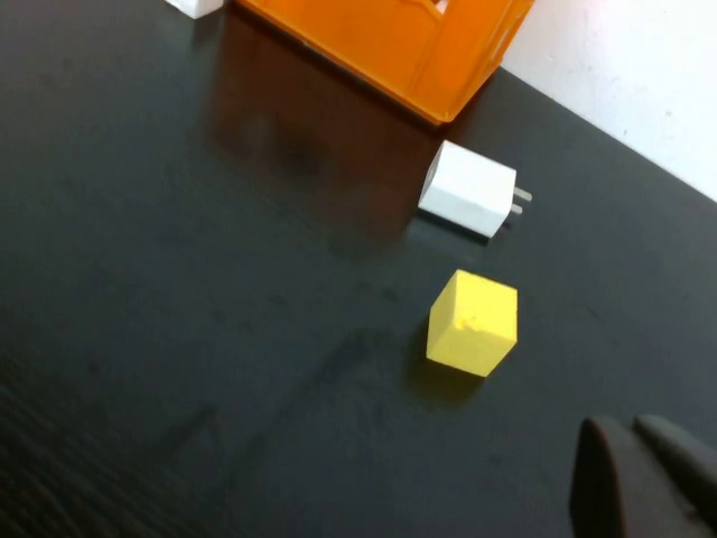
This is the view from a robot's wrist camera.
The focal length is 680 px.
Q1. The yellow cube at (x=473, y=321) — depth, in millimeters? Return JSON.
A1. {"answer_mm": 340}

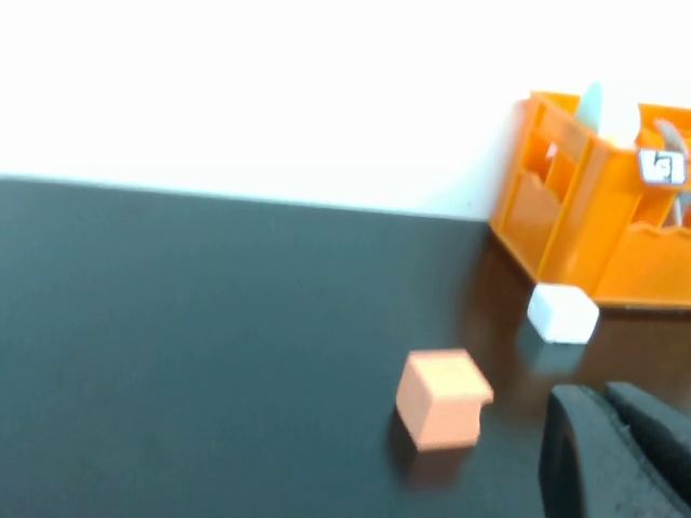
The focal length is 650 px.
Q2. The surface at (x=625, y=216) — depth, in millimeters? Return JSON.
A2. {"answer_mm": 493}

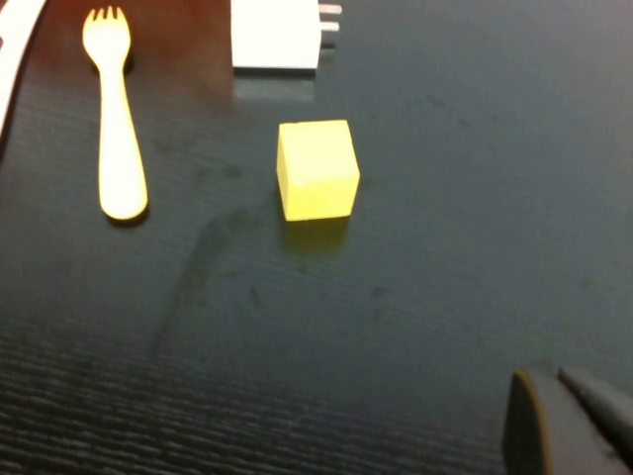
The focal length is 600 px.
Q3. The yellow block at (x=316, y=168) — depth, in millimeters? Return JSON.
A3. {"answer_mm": 293}

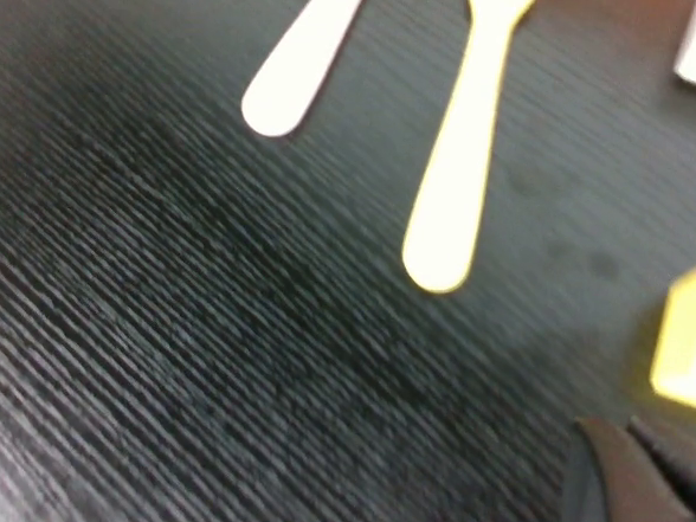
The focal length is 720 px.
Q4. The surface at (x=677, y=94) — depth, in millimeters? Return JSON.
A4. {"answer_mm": 277}

